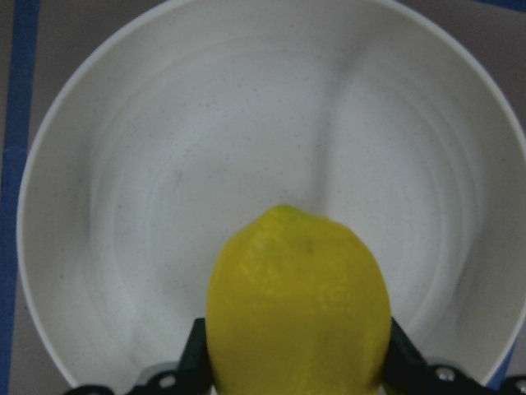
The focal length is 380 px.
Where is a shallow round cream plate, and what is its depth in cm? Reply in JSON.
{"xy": [218, 111], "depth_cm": 15.6}
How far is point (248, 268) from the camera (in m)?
0.131
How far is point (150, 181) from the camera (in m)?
0.161
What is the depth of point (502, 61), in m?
0.157
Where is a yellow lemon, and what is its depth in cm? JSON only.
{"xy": [298, 312], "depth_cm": 12.5}
